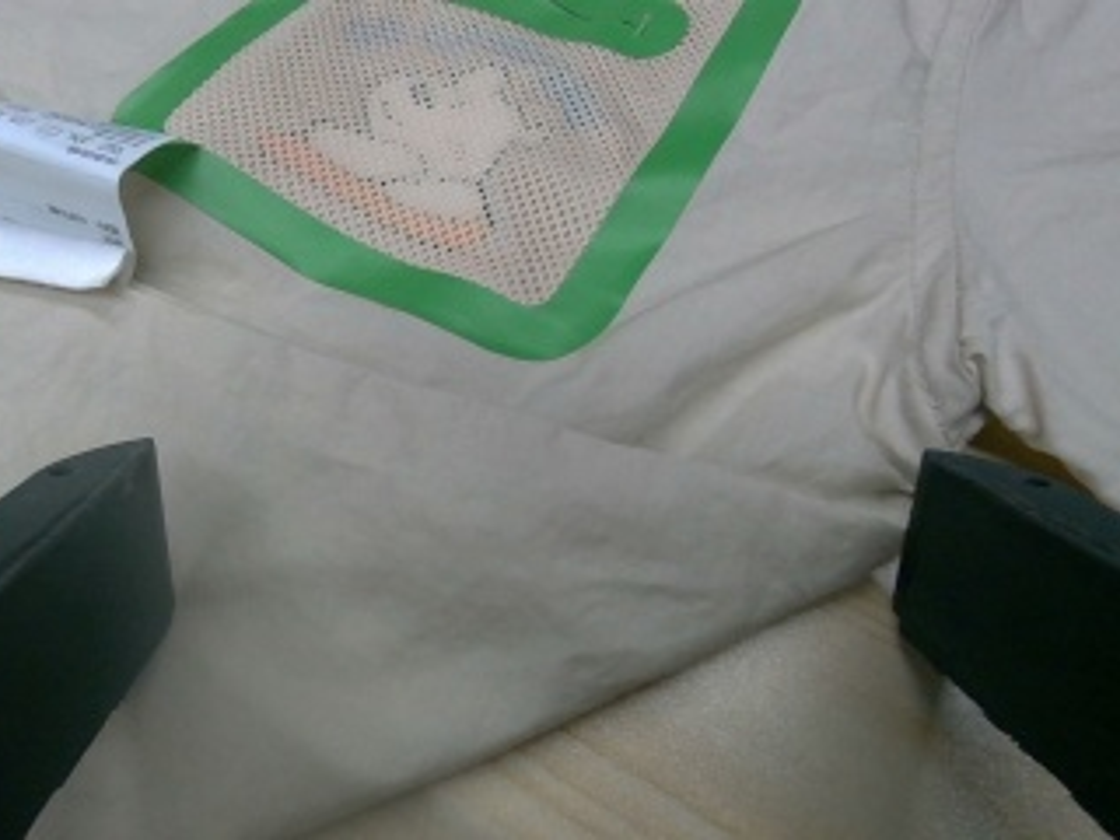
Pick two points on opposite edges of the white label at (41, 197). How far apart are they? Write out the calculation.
Actual span ~ 2.4 cm
Endpoints: (25, 280), (57, 118)
Span in the image = sqrt((57 - 25)**2 + (280 - 118)**2) = 165 px
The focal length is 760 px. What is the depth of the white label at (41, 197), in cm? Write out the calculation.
Depth = focal length * actual span / span in the image = 760 * 2.4 / 165 = 11.1 cm
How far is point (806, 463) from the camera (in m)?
0.100
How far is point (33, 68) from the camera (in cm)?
13.9
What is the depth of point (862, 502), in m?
0.098
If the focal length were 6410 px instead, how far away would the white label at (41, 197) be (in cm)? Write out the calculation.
Depth = focal length * actual span / span in the image = 6410 * 2.4 / 165 = 93.2 cm
